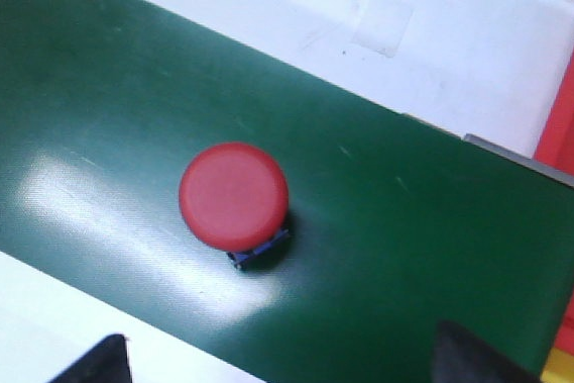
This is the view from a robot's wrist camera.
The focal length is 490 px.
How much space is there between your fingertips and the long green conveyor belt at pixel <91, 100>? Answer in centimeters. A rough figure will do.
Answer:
20 cm
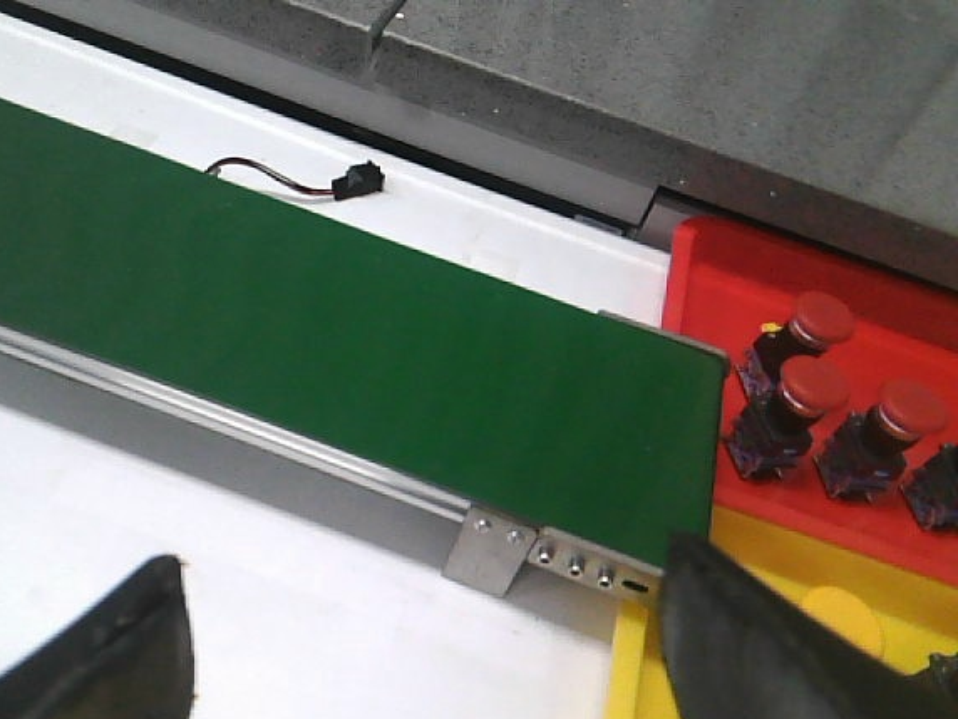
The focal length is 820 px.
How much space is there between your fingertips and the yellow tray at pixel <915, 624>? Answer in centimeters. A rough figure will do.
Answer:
44 cm
